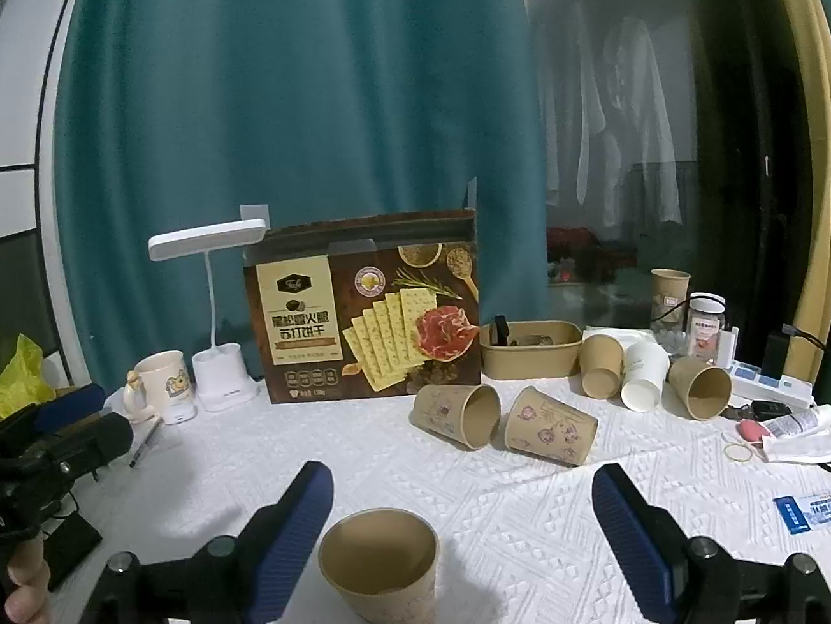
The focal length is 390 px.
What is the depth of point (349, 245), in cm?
48.2
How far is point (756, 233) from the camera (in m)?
0.829
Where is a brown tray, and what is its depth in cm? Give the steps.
Location: (531, 351)
Edges: (483, 352), (579, 348)
Size in pixels = √((579 - 483)² + (352 - 348)²) = 96 px
Actual size ≈ 14.8 cm
Depth = focal length · actual size / size in pixels = 390 · 14.8 / 96 = 60.1 cm
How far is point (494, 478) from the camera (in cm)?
39.0
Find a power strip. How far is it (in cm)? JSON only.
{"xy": [770, 385], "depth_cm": 44.1}
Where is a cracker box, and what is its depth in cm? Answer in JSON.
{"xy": [369, 309], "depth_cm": 51.8}
